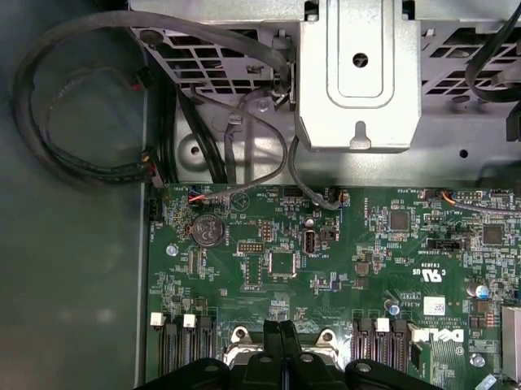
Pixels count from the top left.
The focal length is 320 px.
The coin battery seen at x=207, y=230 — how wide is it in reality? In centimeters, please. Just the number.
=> 2
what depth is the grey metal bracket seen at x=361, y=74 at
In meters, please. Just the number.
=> 0.13
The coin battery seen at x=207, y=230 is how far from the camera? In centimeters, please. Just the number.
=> 21
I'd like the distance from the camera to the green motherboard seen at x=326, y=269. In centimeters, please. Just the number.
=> 21
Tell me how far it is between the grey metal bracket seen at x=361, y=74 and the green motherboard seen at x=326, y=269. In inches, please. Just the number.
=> 5
